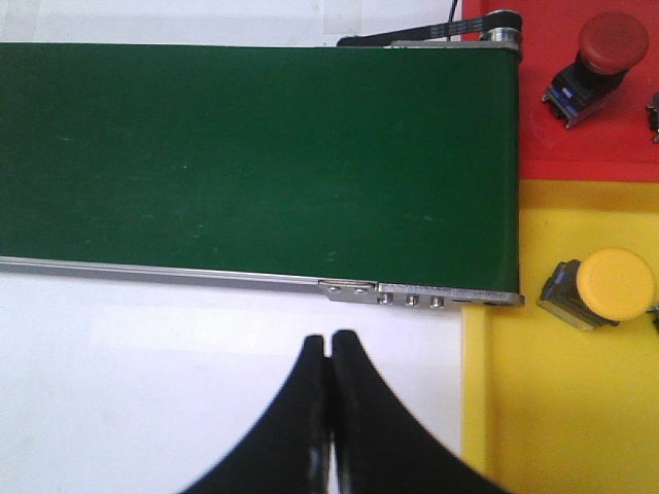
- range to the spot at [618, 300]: 10 in.
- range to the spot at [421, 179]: 12 in.
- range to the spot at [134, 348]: 14 in.
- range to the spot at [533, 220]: 14 in.
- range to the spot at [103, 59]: 13 in.
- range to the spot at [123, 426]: 14 in.
